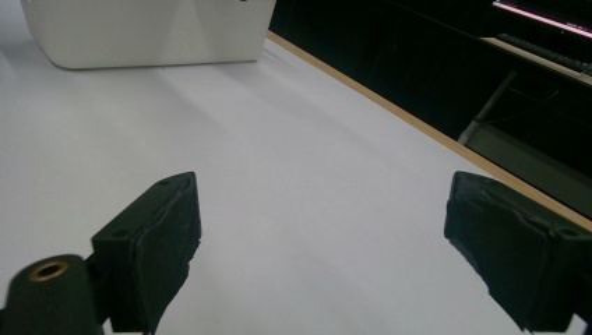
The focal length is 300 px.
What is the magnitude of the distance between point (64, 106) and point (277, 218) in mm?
209

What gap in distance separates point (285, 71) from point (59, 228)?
0.365 meters

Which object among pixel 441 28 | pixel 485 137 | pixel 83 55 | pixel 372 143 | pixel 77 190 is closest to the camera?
pixel 77 190

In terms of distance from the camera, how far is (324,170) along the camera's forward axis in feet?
0.968

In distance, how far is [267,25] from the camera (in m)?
0.428

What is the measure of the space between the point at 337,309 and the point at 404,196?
0.152 meters

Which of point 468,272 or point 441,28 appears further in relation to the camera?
point 441,28

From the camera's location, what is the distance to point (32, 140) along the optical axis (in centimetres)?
22.1

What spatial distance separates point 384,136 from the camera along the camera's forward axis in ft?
1.292

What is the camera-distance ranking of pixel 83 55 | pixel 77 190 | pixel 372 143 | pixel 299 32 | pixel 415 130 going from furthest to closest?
pixel 299 32 → pixel 415 130 → pixel 372 143 → pixel 83 55 → pixel 77 190

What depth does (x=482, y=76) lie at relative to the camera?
5.736 feet

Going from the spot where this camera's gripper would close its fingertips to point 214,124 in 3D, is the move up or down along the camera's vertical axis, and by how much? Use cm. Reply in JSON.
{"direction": "up", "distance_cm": 4.9}

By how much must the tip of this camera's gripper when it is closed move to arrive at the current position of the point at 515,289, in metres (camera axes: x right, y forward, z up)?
(0.043, -0.042, -0.022)

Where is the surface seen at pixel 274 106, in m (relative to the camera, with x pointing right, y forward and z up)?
(-0.025, 0.369, 0.073)

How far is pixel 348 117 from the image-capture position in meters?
0.404

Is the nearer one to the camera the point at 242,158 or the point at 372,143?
the point at 242,158

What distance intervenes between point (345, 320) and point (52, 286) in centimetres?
16.3

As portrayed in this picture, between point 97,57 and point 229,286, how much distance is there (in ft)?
0.908

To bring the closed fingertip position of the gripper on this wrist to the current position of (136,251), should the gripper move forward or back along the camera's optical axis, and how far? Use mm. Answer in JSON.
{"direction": "back", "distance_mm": 51}

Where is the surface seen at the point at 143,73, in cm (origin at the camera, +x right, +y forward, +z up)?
(-17.1, 34.0, 10.6)

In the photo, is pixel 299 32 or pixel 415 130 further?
pixel 299 32

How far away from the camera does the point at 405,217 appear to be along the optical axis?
0.898 ft

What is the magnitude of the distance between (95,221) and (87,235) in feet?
0.035

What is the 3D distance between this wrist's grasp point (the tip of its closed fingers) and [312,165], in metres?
0.184

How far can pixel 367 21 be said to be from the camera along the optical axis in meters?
1.488

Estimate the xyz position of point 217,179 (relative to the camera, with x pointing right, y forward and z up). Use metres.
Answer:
(-0.063, 0.244, -0.010)

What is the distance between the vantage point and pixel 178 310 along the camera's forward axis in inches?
6.29
